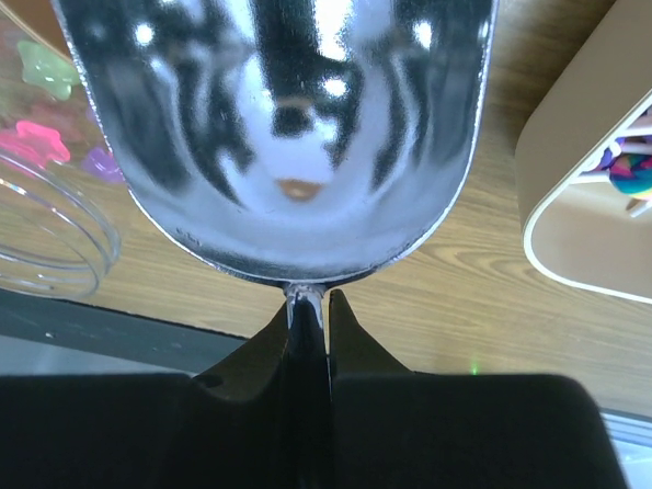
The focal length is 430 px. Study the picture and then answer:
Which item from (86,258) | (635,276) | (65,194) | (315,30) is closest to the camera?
(315,30)

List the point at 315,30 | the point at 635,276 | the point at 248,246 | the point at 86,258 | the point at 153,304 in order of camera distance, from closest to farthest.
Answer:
the point at 315,30, the point at 248,246, the point at 635,276, the point at 86,258, the point at 153,304

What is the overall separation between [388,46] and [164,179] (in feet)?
0.20

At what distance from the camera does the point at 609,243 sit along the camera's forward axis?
16.5 centimetres

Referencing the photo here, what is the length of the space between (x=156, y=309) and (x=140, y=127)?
0.28 meters

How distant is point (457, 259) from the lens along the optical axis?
9.00 inches

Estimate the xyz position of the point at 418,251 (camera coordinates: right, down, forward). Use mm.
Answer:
(49, 4, 227)

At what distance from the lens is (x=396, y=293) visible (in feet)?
0.88

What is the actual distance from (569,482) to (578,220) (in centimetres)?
16.4

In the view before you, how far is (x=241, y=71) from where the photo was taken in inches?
3.67

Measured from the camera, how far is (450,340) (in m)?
0.32

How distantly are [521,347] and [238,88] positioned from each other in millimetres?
294

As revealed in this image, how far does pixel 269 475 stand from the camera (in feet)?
0.20

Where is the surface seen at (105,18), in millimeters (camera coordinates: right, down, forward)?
(-46, -47, 89)

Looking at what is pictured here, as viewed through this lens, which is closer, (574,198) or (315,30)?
(315,30)

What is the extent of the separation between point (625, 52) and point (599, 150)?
0.02m

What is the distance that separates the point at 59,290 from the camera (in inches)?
13.42

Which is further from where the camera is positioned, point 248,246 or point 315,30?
point 248,246

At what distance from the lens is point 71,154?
19.9 cm

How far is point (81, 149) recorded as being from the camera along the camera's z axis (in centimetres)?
19.5

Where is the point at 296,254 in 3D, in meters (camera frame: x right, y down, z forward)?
(-0.007, 0.003, 0.110)

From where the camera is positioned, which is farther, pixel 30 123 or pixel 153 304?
pixel 153 304

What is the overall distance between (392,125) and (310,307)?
0.175 ft
